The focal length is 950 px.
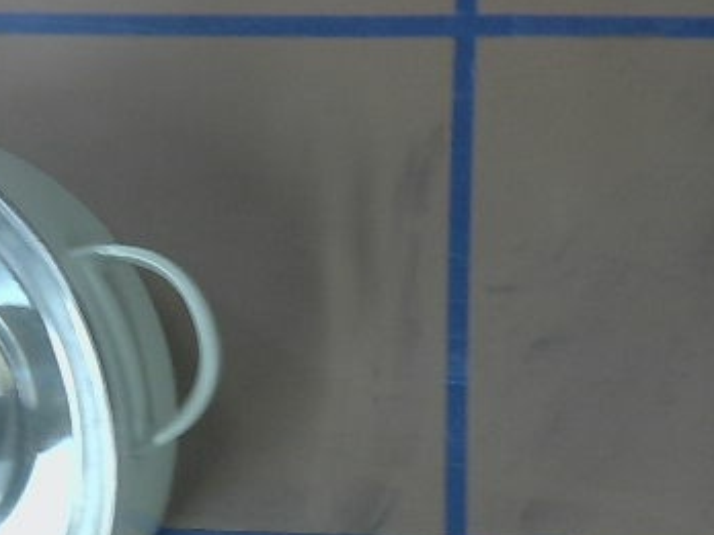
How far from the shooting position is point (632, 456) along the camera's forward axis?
1.431ft

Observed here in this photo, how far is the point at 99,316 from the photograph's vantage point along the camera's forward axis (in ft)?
0.998

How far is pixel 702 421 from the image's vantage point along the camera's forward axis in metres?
0.438

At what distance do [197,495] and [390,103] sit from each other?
0.199 meters

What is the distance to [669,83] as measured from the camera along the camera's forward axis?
441mm

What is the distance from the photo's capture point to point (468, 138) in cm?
43.6

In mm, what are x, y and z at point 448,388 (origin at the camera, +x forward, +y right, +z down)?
(433, 41, 55)

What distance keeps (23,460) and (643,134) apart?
0.989ft

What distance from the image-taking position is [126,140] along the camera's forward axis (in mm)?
429

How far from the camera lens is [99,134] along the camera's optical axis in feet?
1.407

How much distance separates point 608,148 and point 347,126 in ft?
0.381

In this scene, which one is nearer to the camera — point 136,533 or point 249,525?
point 136,533

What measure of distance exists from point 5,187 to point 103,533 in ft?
0.388

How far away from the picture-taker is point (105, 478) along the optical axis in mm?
294

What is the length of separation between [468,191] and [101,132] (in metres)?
0.170

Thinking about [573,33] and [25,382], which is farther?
[573,33]

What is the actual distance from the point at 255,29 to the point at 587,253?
180 mm

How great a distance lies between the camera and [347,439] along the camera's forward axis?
1.414 feet

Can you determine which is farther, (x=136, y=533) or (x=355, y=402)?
(x=355, y=402)

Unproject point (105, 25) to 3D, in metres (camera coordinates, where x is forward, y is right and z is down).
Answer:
(0.430, -0.116, -0.112)

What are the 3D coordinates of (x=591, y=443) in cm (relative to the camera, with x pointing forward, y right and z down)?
(43.6, 10.4, 7.9)
